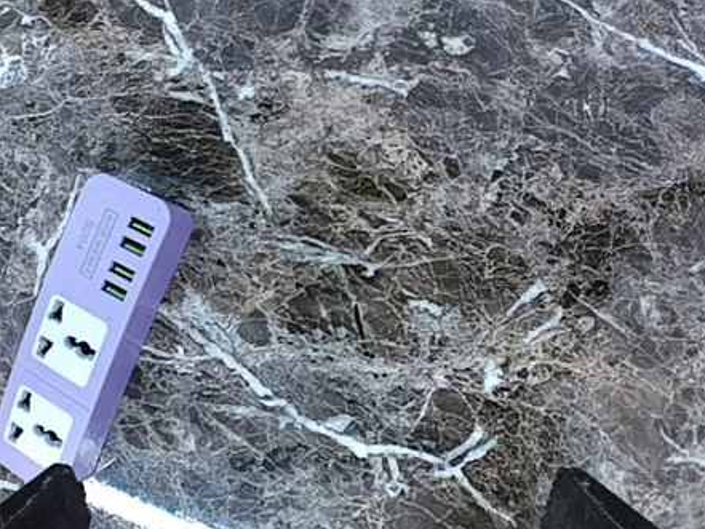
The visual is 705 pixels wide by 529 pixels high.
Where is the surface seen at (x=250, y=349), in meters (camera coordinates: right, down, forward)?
(-0.048, 0.041, 0.256)

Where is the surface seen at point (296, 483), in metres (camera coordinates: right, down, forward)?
(-0.026, 0.107, 0.252)

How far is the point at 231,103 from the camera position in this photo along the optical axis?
26.1 centimetres

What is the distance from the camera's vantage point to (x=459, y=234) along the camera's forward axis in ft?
0.837

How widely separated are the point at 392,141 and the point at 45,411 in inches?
8.34

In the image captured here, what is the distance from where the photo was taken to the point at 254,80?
261mm

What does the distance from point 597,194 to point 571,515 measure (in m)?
0.201

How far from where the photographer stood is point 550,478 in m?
0.249

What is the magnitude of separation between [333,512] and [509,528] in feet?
0.291

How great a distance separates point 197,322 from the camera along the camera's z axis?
0.257 meters

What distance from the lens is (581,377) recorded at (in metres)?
0.250

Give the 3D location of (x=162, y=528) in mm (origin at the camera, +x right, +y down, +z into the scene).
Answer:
(-97, 140, 253)

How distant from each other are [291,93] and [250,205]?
5.9 cm

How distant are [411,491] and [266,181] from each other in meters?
0.166

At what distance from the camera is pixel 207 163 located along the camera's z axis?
0.260 m

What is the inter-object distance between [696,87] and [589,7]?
0.075m

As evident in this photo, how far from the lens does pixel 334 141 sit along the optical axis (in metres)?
0.259

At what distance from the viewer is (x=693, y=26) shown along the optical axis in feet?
0.837
